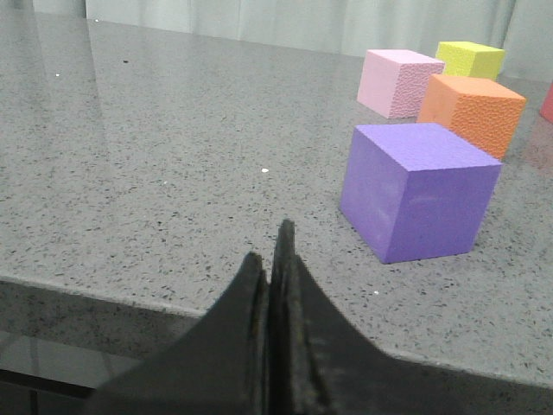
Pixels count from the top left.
Lowering the maximum range of a depth filter until one of the purple cube seen at [417, 190] or the pink cube seen at [396, 73] is dropped, which goes first? Format: JSON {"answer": "the pink cube"}
Suppose one were moved onto the camera's line of sight to the other, both keeping their distances. Which of the purple cube seen at [417, 190] or the pink cube seen at [396, 73] would do the blocking? Format: JSON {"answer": "the purple cube"}
If the robot was trying to centre the purple cube seen at [417, 190], did its aim overshoot to the right? Format: JSON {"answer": "no"}
Ranked by vertical place in the image, with rank 1 nearest the top edge, which of the pink cube seen at [396, 73] or the purple cube seen at [417, 190] has the higher-numbered rank? Format: JSON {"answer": "the purple cube"}
